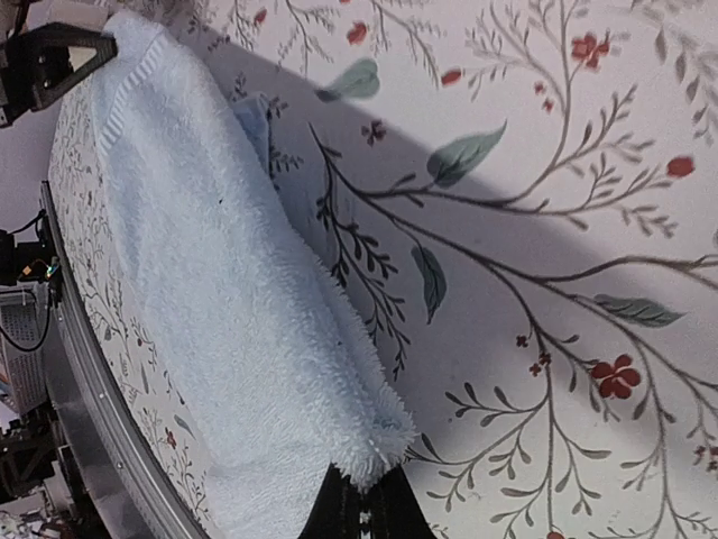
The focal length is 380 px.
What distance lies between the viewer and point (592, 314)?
10.4 cm

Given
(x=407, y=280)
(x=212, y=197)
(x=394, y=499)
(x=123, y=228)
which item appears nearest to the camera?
(x=394, y=499)

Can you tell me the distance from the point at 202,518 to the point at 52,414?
804mm

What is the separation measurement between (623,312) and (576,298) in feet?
0.054

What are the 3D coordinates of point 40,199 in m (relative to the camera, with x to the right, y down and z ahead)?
(-0.678, -0.144, 0.605)

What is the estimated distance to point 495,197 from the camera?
12.0 cm

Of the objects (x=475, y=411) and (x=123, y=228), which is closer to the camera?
(x=475, y=411)

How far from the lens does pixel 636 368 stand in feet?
0.313

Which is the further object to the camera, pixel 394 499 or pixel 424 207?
pixel 424 207

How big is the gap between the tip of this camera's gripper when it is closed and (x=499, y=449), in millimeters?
59

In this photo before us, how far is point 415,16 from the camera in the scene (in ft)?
0.426

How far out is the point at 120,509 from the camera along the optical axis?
0.443 metres

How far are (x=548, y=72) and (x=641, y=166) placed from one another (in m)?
0.043

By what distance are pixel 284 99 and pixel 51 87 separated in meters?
0.221

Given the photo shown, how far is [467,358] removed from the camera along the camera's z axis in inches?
5.07

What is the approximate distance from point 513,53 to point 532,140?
33mm

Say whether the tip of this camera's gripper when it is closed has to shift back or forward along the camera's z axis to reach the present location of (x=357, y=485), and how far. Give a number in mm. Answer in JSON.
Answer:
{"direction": "back", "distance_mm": 19}

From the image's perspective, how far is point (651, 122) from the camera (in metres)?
0.088

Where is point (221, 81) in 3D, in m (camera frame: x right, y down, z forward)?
(-0.084, -0.112, 0.202)

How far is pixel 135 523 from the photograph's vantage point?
40.4 cm

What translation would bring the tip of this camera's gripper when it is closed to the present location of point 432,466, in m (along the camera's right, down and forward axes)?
(0.027, 0.028, 0.045)

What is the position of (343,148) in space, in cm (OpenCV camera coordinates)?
(-0.7, -4.9, 15.3)

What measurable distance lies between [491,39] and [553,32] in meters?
0.023

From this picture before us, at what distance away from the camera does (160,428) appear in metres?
0.281

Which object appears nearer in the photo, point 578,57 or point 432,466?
point 578,57

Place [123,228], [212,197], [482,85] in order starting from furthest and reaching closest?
[123,228] > [212,197] > [482,85]

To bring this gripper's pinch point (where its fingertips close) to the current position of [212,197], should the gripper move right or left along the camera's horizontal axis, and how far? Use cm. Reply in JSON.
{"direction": "left", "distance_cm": 7.5}
